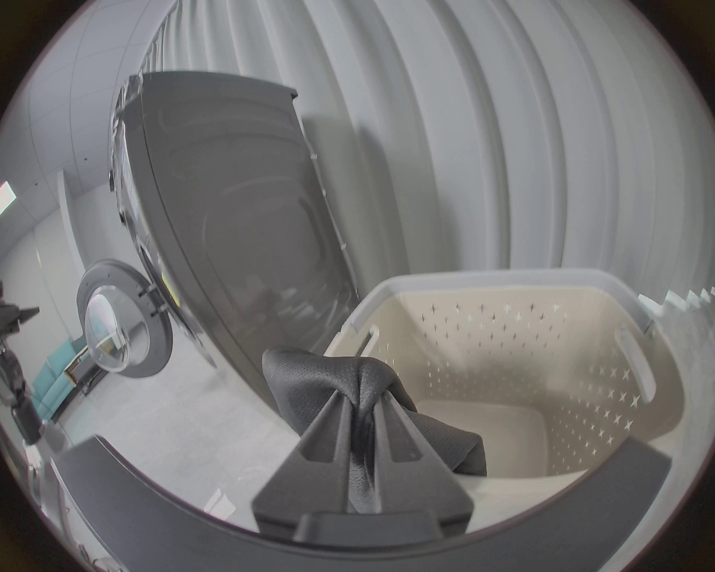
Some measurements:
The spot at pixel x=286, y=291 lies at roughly 38.0 centimeters from the camera.
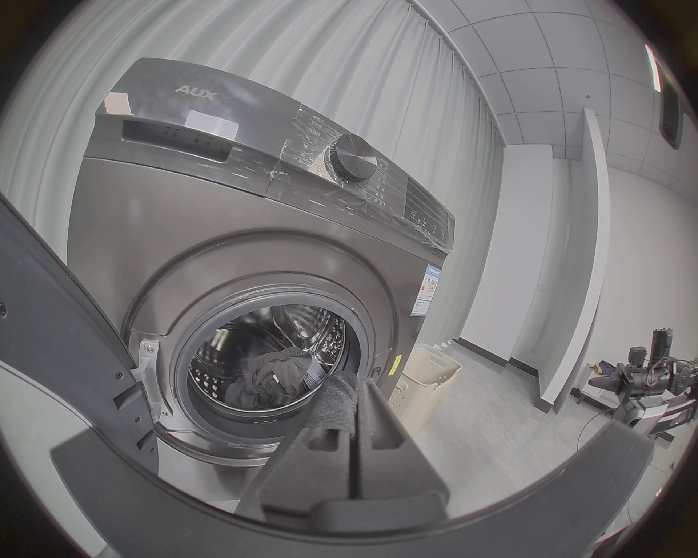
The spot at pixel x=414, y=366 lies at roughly 94.4 centimeters from the camera.
